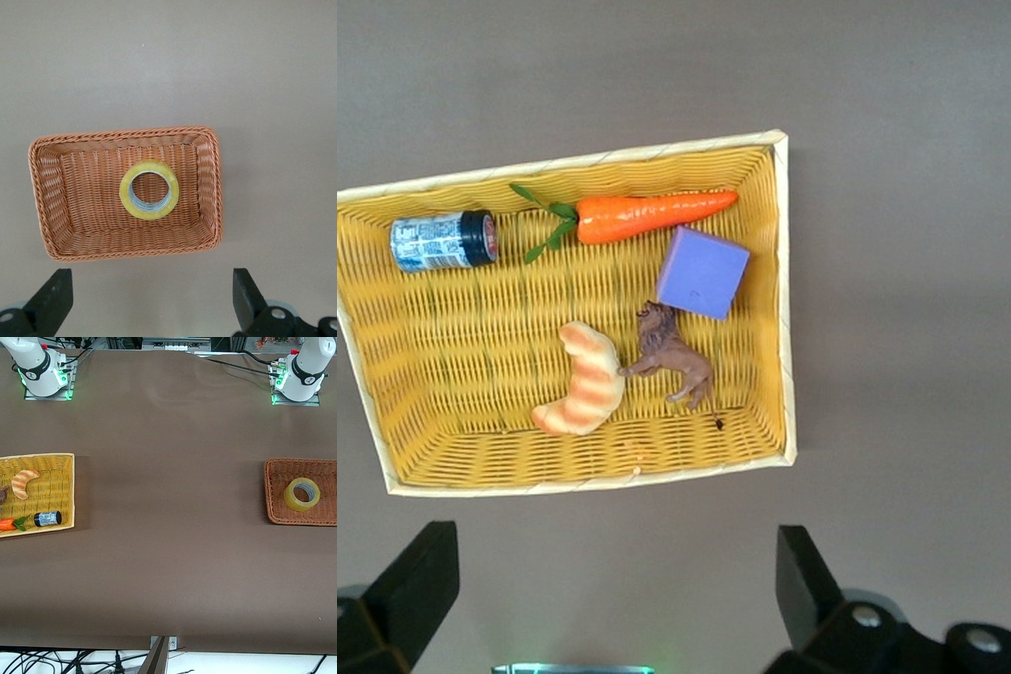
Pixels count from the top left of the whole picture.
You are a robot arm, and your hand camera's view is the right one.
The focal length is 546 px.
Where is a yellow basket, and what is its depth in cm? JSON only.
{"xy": [346, 309], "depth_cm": 46.1}
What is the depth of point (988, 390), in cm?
53.6
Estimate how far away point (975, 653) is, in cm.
9.3
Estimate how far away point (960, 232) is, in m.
0.50
